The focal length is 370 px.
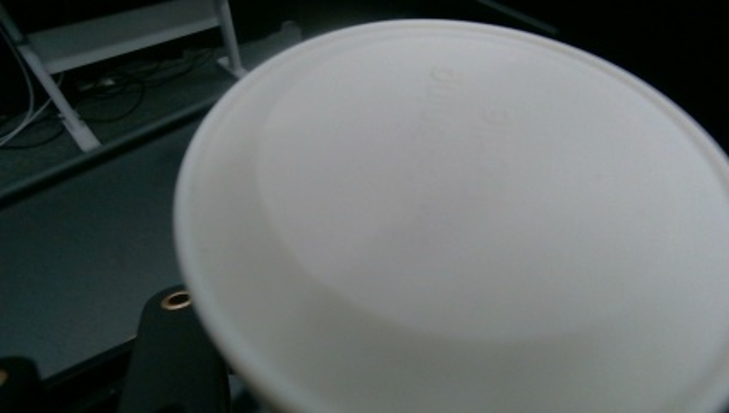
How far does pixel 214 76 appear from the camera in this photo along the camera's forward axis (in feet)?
6.616

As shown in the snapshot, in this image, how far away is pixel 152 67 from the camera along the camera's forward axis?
6.649ft

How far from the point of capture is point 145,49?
2040 mm

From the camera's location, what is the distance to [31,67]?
5.238ft

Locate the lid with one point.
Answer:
(465, 224)

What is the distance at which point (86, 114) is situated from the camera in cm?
172.1

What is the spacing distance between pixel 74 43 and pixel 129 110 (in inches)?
12.85

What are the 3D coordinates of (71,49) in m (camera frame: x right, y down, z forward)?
(-1.225, -0.659, 1.546)

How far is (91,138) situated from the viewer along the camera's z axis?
1.588m

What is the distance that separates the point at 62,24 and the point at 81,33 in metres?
0.105

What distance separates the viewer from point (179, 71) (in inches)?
79.69

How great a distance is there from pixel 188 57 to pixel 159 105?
0.470 metres

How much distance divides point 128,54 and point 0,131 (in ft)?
2.405

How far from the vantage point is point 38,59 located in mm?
1531

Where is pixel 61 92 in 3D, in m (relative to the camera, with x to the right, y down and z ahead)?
(-1.330, -0.503, 1.621)
